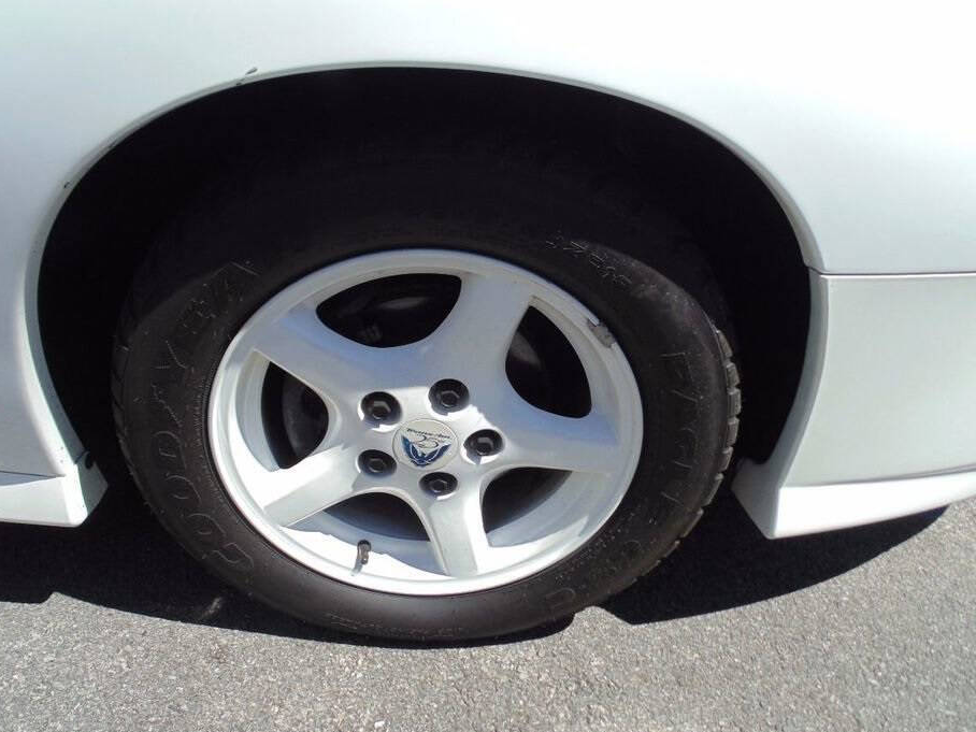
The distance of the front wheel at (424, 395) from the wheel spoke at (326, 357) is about 0.11m.
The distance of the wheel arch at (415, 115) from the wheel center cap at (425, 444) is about 0.34m.
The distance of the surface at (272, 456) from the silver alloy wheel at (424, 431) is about 0.19m.
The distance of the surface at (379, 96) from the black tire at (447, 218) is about 0.15m.
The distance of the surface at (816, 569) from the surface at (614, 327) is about 0.51m.
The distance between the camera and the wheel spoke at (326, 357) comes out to 1.39m.
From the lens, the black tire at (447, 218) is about 1.30m away.
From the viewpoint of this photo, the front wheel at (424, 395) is 1.41m away.
